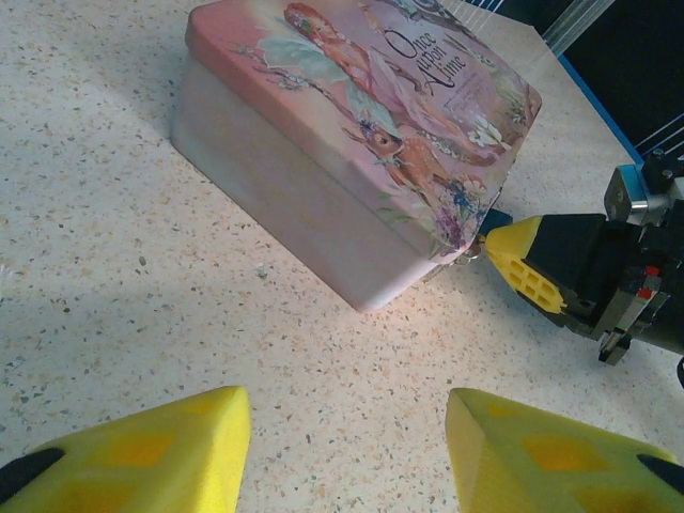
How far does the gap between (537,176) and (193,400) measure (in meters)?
0.468

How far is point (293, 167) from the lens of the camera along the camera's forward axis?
0.215m

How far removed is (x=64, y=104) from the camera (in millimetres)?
240

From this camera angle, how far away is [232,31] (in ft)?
0.675

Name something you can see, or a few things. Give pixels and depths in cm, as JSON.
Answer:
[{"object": "pink box", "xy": [353, 139], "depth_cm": 20.5}]

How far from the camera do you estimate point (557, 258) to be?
9.81 inches

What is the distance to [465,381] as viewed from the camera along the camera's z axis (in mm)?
273

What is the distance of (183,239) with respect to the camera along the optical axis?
23.3cm

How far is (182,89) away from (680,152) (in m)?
0.753

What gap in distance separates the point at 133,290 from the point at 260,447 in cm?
9.9

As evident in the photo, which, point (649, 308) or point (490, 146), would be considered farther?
point (490, 146)

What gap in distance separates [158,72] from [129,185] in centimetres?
10.2

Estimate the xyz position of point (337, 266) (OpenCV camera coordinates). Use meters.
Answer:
(-0.003, 0.006, 0.245)

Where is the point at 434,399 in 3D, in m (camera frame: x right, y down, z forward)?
(0.057, 0.088, 0.255)

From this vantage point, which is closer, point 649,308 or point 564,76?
point 649,308

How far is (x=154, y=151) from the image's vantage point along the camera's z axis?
25.3 centimetres

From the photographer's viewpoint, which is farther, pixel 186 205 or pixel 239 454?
pixel 186 205

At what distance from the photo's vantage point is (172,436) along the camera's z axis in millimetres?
71
